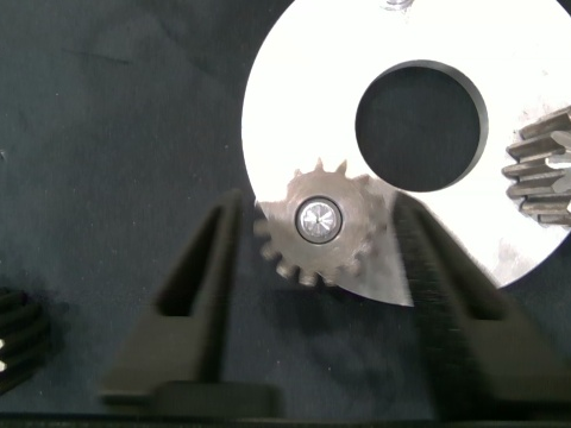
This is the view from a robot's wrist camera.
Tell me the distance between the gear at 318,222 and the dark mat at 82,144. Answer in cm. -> 10.7 centimeters or so.
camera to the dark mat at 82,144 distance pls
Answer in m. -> 0.158 meters or so.
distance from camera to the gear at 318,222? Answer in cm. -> 11.8 centimeters from the camera.
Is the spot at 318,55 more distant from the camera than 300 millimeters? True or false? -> False.
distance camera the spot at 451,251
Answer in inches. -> 3.8 inches or so.
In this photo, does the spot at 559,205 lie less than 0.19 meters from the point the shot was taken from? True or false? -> True.
